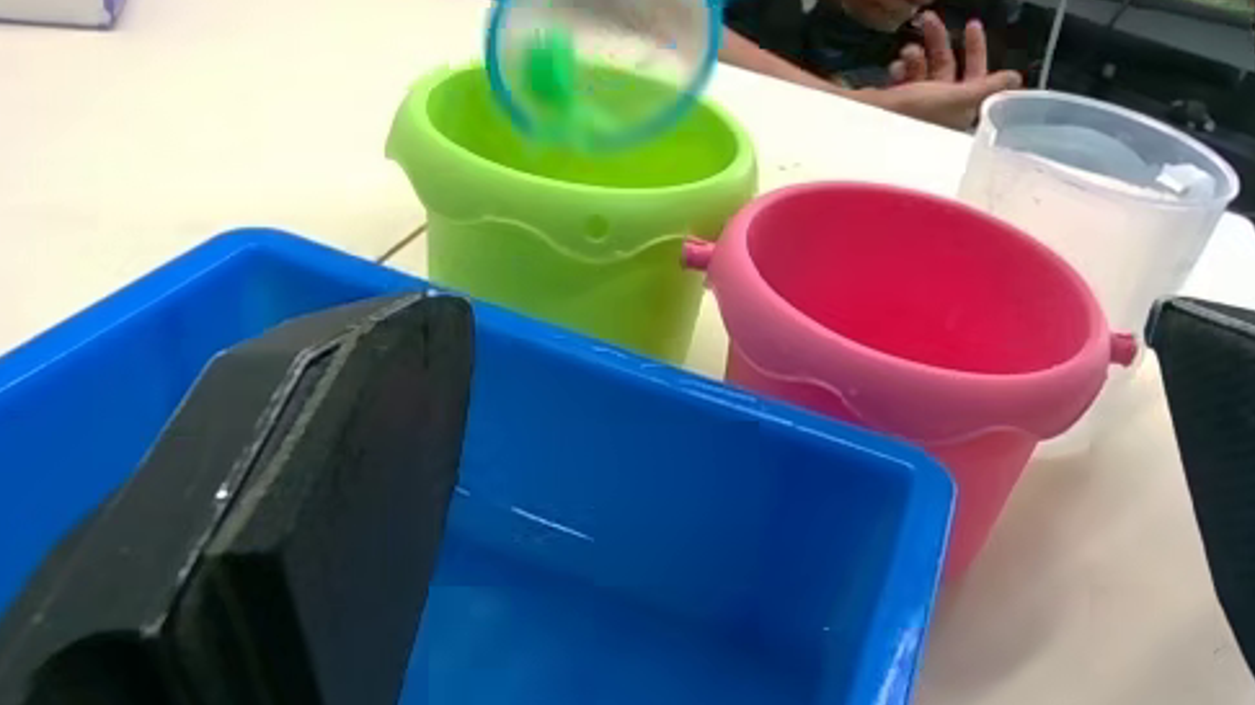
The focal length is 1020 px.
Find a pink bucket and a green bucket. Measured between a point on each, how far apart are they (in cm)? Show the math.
Pink bucket: pixel (881, 308), depth ~ 34.5 cm
Green bucket: pixel (561, 236), depth ~ 29.0 cm
Offset in the image plane ~ 9.9 cm
Depth offset = 34.5 - 29.0 = 5.5 cm
Distance = sqrt(offset in the image plane**2 + depth offset**2) = sqrt(9.9**2 + 5.5**2) = 11.3 cm
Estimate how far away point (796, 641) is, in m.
0.268
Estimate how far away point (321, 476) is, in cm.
6.3
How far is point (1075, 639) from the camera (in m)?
0.309
